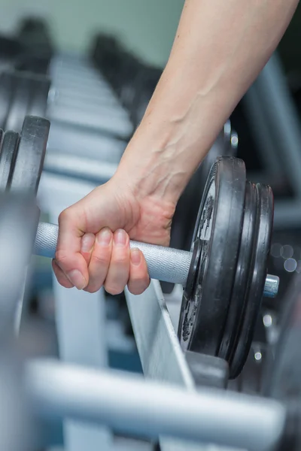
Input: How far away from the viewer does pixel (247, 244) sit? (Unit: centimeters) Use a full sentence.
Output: Seen from the camera, pixel (247, 244) lies at a depth of 75.1 centimeters.
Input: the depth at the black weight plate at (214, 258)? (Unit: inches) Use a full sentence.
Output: The camera sees the black weight plate at (214, 258) at a depth of 28.9 inches.
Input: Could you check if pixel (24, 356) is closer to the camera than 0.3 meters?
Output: No.
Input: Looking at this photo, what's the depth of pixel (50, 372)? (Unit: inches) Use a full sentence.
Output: Along the camera's viewing axis, pixel (50, 372) is 22.5 inches out.
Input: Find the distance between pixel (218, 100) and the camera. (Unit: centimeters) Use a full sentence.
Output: From where the picture was taken, pixel (218, 100) is about 86.3 centimeters away.
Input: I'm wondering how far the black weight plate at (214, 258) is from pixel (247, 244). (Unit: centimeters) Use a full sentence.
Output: From pixel (247, 244) to the black weight plate at (214, 258) it is 3.4 centimeters.
